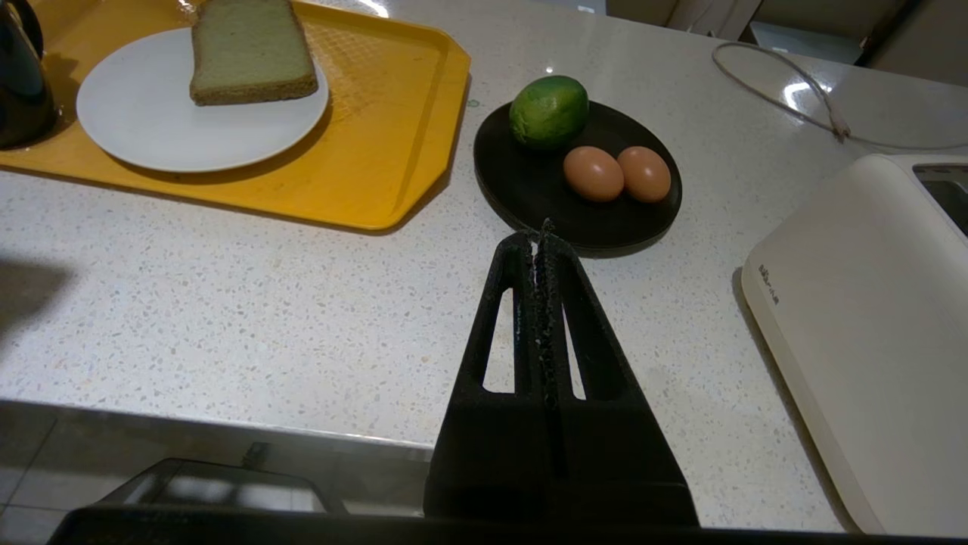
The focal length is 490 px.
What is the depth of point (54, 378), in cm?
30.8
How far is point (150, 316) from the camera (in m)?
0.339
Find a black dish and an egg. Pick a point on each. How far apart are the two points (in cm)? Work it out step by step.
Black dish: at (529, 194), depth ≈ 44.7 cm
Egg: at (593, 171), depth ≈ 42.9 cm
Difference in the image plane ≈ 5.7 cm
Depth difference = 44.7 − 42.9 = 1.8 cm
Straight-line distance = √(difference in the image plane² + depth difference²) = √(5.7² + 1.8²) = 6.0 cm
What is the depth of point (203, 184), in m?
0.403
